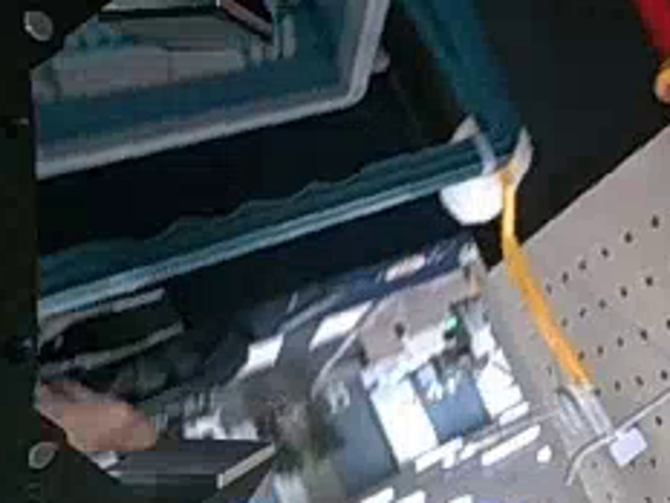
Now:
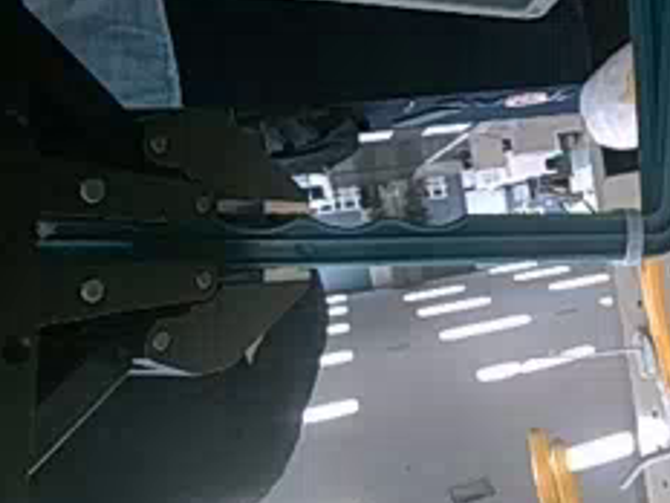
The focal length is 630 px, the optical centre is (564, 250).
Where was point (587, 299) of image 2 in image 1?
[525, 460]
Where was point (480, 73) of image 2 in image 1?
[355, 253]
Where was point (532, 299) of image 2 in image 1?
[468, 480]
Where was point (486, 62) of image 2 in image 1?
[358, 242]
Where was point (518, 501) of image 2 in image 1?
out of view
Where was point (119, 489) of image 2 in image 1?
out of view
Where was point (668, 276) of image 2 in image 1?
[562, 328]
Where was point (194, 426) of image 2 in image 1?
out of view
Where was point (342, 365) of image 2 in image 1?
out of view
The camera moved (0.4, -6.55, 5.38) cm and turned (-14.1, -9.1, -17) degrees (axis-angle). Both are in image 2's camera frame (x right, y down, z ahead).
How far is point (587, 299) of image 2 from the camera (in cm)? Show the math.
Match in image 1: (525, 460)
Lens distortion: small
With the camera's turn undone = (525, 460) rotated by (14.1, 9.1, 17) degrees = (589, 294)
Shift in y = 294 - 299 = -5 px, too small to triangulate
Depth by eye ≈ 467.8 cm
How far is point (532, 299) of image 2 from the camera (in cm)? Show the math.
Match in image 1: (468, 480)
Lens distortion: small
With the camera's turn undone = (468, 480) rotated by (14.1, 9.1, 17) degrees = (534, 295)
Shift in y = 295 - 299 = -4 px, too small to triangulate
Depth by eye ≈ 461.2 cm
